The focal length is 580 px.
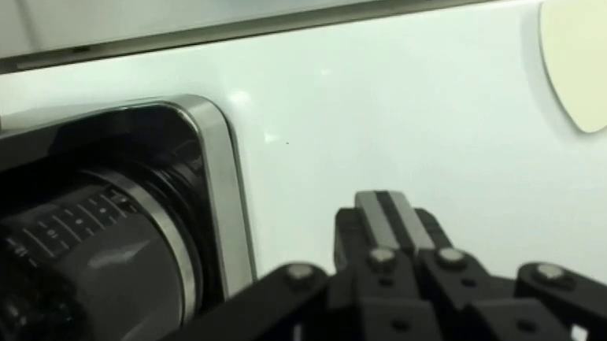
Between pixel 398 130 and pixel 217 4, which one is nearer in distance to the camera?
pixel 398 130

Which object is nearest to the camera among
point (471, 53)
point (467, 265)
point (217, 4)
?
point (467, 265)

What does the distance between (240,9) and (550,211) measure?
32.3cm

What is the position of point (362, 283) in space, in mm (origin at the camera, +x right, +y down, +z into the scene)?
(12, 23, 121)

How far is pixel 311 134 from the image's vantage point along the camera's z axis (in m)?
0.404

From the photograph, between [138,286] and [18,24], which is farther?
[18,24]

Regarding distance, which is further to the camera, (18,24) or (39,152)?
(18,24)

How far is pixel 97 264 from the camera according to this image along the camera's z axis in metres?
0.283

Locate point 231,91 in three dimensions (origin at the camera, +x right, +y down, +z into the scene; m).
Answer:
(-0.053, -0.058, 0.420)

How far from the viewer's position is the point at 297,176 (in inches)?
16.32

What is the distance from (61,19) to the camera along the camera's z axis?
0.553m

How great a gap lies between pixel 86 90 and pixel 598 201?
376 millimetres

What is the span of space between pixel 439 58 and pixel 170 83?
0.201 meters

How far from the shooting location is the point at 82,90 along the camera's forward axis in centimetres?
46.2

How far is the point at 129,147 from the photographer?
0.373m

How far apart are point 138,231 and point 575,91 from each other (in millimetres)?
255

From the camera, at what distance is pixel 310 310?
11.5cm

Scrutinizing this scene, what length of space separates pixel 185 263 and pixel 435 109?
0.182 metres

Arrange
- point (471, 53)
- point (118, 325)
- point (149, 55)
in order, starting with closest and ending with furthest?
point (118, 325)
point (471, 53)
point (149, 55)

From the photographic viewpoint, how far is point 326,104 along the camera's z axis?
39.5 centimetres

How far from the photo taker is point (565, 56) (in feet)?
1.063

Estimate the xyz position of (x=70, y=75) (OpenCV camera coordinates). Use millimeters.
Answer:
(-191, -77, 464)

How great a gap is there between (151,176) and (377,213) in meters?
0.232
